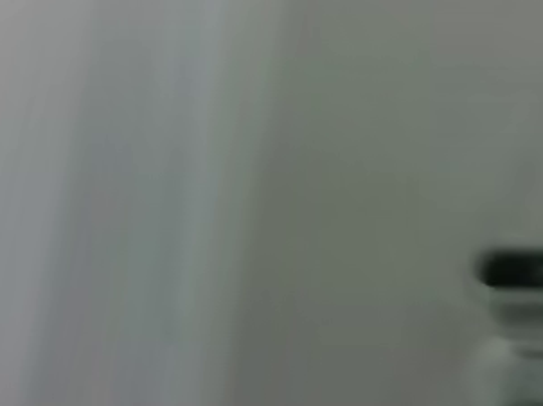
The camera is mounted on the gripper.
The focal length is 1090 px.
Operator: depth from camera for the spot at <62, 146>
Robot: 103.4 cm
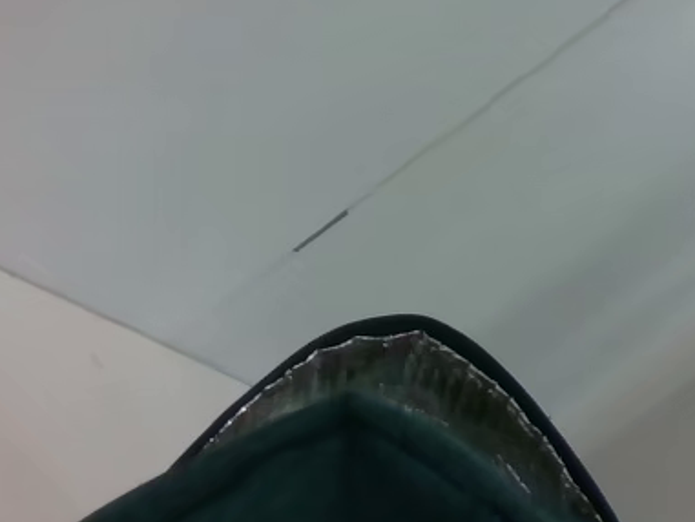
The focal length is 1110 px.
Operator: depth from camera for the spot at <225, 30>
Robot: 52.4 cm
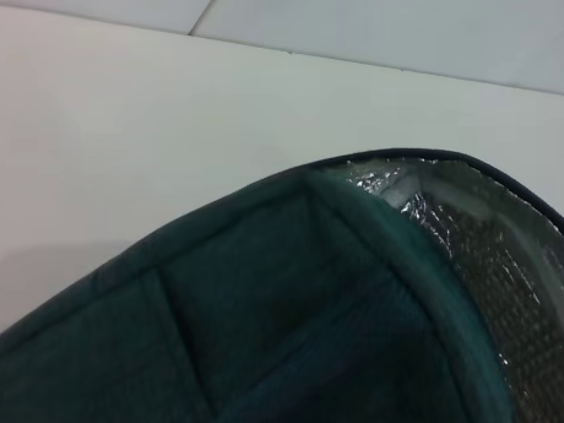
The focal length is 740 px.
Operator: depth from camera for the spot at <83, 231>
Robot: 38.4 cm
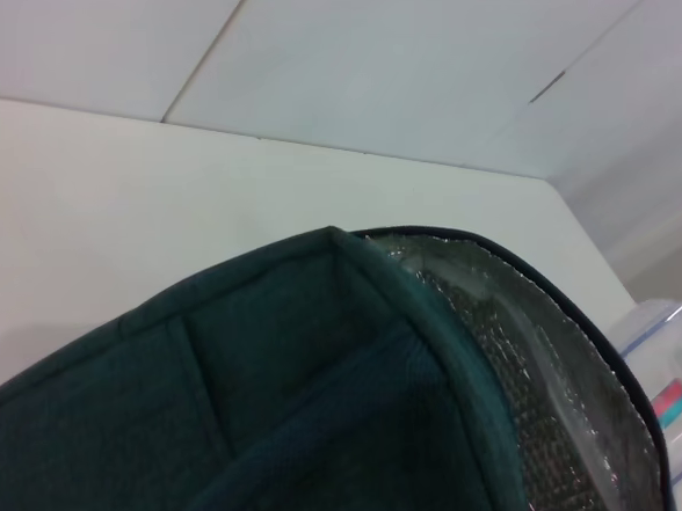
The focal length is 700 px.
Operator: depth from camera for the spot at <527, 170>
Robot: 89.6 cm
